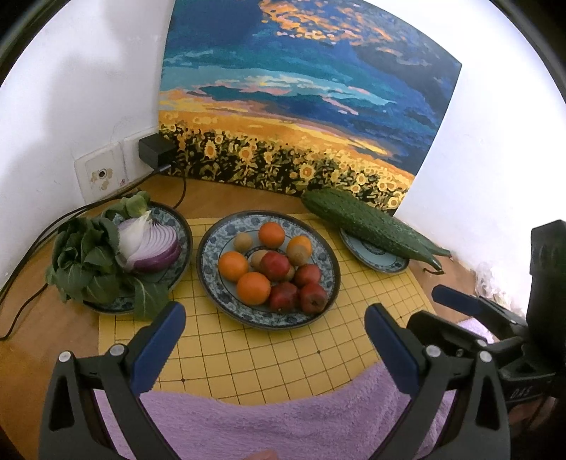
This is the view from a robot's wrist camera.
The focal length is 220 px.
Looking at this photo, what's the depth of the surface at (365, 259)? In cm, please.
~31.0 centimetres

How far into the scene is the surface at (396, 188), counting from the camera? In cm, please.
~37.7 centimetres

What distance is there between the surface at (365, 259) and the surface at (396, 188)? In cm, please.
~18.4 centimetres

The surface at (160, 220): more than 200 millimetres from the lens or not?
yep

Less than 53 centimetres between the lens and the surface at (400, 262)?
yep

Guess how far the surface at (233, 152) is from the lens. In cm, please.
~34.6 centimetres

